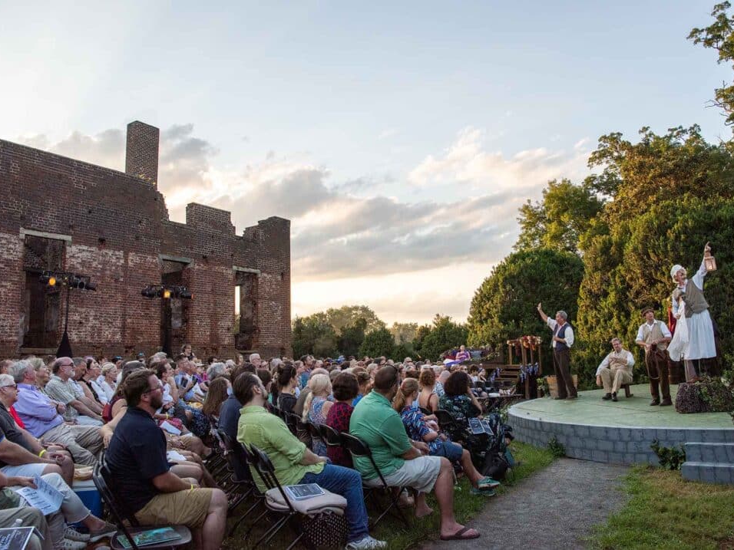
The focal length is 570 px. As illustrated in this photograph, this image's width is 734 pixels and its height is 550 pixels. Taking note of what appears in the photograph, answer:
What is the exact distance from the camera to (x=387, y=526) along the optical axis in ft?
16.9

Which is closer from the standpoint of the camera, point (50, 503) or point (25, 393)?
point (50, 503)

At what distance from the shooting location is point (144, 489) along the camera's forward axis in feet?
12.6

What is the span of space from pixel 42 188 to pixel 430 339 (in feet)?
59.8

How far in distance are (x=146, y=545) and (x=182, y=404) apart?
5.30 metres

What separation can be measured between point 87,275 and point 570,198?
23.9m

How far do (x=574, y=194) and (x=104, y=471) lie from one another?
30.1 meters

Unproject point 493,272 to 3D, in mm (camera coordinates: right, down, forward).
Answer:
(5813, -106, 26354)

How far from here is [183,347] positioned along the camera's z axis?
17601 millimetres

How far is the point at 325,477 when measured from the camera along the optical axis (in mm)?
4615

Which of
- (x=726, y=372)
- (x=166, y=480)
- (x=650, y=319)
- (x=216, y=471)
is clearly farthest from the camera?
(x=650, y=319)

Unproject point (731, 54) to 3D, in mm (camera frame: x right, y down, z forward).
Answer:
(12389, -7518, 19364)

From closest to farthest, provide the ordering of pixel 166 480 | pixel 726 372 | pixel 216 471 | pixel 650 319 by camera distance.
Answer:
1. pixel 166 480
2. pixel 726 372
3. pixel 216 471
4. pixel 650 319

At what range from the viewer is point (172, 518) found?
151 inches

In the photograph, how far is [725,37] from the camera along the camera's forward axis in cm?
1955

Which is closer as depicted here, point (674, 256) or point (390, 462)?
point (390, 462)

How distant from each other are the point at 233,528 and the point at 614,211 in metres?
22.6

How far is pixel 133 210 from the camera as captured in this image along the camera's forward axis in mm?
17843

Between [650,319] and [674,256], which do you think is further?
[674,256]

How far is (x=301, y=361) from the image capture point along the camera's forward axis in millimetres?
12797

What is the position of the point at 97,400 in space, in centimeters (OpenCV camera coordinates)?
(-419, 196, 900)

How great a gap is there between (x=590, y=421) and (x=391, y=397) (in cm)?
435

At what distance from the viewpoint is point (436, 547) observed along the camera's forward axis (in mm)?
4637
